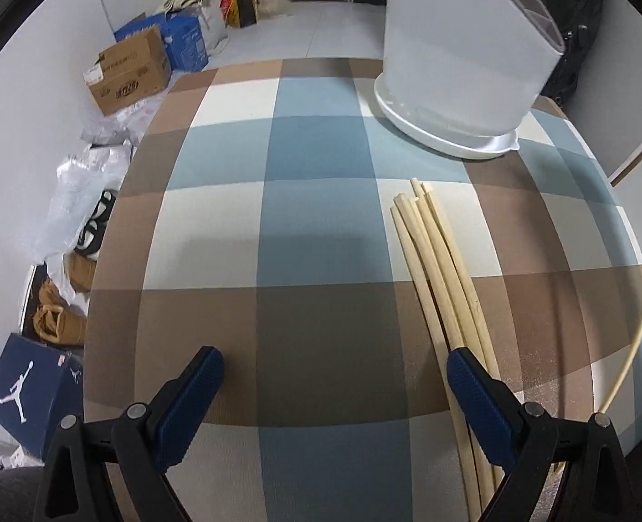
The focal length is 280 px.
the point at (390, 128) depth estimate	6.9 in
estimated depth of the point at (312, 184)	6.0 in
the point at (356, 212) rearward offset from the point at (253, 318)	0.9 in
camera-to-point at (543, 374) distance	4.1 in
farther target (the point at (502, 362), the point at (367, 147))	The point at (367, 147)
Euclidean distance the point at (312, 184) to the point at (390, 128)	3.0 in
